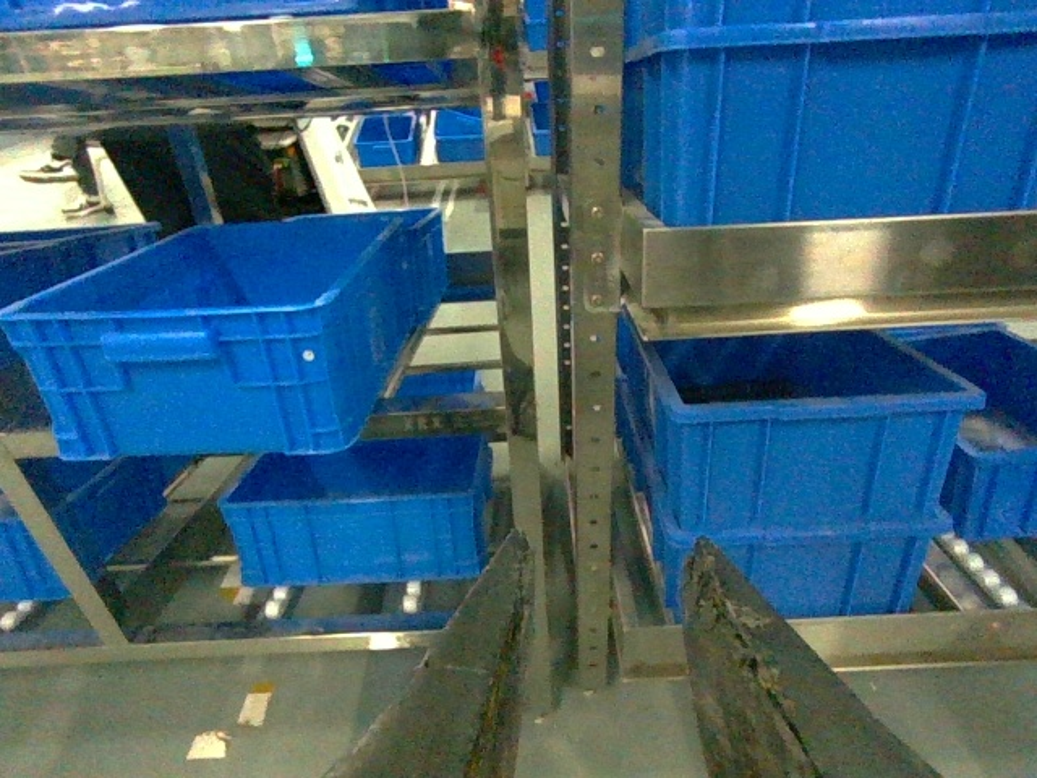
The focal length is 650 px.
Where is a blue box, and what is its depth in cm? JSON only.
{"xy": [379, 511], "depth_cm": 103.1}
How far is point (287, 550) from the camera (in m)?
1.06
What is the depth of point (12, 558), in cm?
104.1
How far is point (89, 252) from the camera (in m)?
1.17
